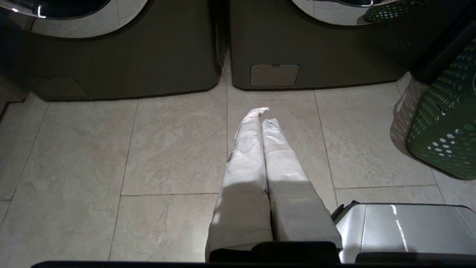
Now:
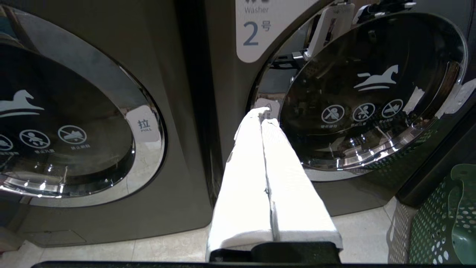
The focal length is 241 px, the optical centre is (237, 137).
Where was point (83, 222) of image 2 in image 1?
[81, 68]
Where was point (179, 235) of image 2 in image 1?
[181, 96]
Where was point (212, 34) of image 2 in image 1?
out of view
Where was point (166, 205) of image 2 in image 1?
[167, 51]
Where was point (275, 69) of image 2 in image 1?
out of view
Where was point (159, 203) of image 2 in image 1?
[159, 47]
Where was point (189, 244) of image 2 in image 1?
[192, 104]
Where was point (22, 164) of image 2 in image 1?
out of view
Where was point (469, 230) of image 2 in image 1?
out of view
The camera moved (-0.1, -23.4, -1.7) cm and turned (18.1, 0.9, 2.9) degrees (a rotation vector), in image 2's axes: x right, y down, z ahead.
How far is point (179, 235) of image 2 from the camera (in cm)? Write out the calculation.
Same point in image 1: (181, 96)
Lens distortion: small
With the camera's turn undone = (181, 96) rotated by (-18.1, -0.9, -2.9) degrees = (177, 176)
Shift in y = 176 − 235 = -59 px
Pixels from centre = 176 − 137 = 39 px
Depth = (focal length × move down − pixels from centre × move ahead) / shift = (241 × (-23.4) − 39 × (-1.7)) / (-59) = (-5639.4 − (-66.3)) / (-59) = -5573.1 / (-59) = 94.5 cm
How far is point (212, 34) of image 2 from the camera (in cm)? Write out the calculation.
Same point in image 1: out of view, so can't triangulate
Estimated depth ≈ 43.2 cm
